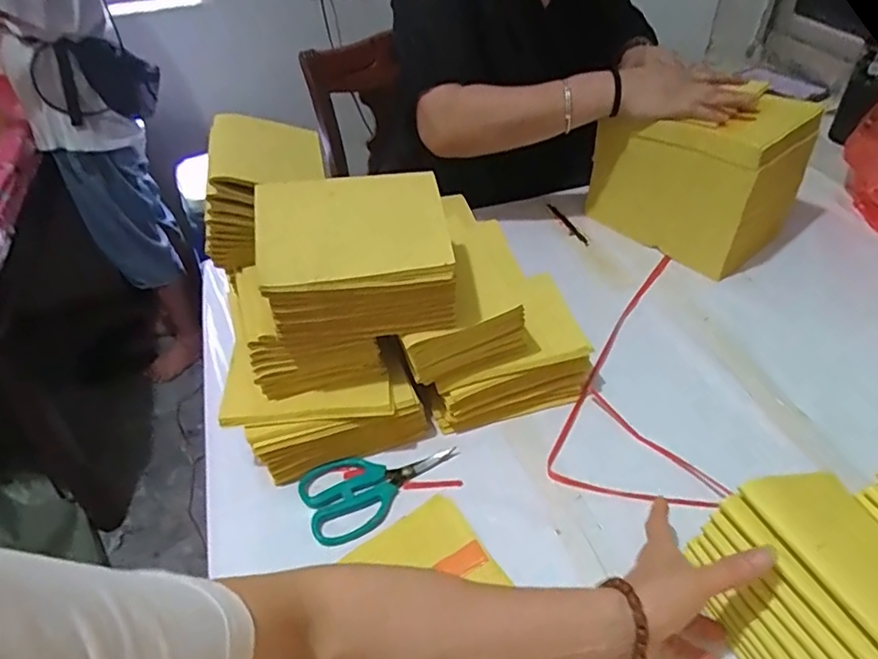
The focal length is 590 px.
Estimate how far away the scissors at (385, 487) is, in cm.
57.6
